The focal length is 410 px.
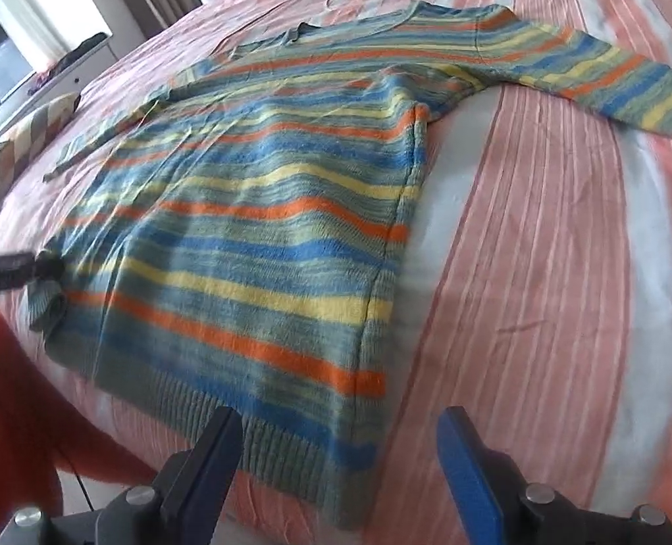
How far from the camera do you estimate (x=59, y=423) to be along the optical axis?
384mm

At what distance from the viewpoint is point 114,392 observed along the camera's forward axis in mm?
222

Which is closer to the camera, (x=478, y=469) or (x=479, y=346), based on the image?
(x=478, y=469)

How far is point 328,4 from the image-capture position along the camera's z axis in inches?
22.66

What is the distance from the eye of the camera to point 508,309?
0.155 m

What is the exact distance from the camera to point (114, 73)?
2.880 ft

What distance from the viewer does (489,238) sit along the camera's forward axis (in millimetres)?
178

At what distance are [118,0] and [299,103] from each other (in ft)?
8.400

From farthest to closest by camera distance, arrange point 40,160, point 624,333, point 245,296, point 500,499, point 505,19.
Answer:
1. point 40,160
2. point 505,19
3. point 245,296
4. point 624,333
5. point 500,499

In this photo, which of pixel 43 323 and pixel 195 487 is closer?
pixel 195 487

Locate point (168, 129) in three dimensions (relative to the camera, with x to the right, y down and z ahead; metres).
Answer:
(-0.179, -0.158, 0.391)

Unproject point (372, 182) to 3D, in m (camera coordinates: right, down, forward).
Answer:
(0.020, -0.050, 0.220)

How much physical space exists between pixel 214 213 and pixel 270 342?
0.364 ft

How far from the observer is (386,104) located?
0.272m

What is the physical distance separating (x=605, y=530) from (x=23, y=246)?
1.866 ft

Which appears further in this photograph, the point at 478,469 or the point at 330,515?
the point at 330,515

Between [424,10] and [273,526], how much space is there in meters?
0.520

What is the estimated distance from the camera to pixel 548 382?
133 millimetres

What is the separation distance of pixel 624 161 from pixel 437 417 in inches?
7.20

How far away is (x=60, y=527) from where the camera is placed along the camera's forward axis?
0.191 ft

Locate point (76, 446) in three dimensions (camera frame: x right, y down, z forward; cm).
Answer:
(-33.5, 21.3, 40.4)

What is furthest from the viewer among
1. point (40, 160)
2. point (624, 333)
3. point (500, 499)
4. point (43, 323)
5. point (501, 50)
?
point (40, 160)

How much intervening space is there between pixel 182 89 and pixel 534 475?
532 mm
